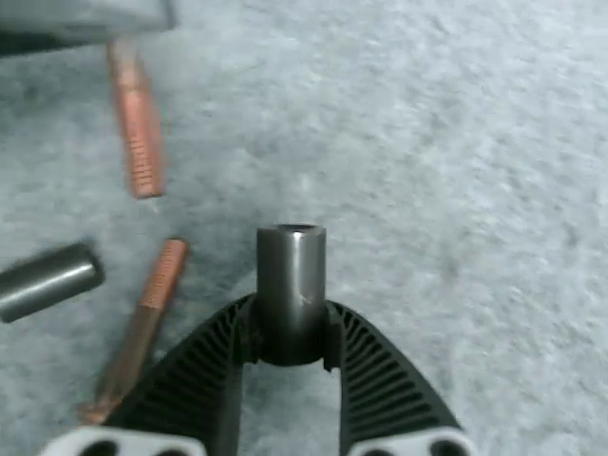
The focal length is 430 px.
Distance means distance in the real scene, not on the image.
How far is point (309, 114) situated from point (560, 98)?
146 millimetres

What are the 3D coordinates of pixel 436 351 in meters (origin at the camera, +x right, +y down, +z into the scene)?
(0.047, 0.047, 0.166)

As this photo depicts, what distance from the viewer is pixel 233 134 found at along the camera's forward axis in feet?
0.660

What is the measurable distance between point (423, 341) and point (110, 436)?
124 millimetres

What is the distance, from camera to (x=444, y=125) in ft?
0.726

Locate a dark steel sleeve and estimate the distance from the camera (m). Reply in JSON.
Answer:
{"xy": [290, 270], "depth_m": 0.113}

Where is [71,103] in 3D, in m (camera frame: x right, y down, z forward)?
(-0.112, -0.058, 0.197)

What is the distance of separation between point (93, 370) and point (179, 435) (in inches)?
3.58

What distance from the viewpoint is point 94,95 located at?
20.1 cm

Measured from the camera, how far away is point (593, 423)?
0.528 feet

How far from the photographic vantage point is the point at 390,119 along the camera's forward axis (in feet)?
0.717

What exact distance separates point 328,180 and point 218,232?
5.5 cm

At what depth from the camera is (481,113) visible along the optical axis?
229 mm

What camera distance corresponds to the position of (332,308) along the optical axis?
0.122 meters

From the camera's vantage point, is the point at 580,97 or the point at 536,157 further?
the point at 580,97

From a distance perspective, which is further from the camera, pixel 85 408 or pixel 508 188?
pixel 508 188

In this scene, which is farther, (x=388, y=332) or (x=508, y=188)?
(x=508, y=188)

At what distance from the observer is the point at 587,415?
6.38 inches
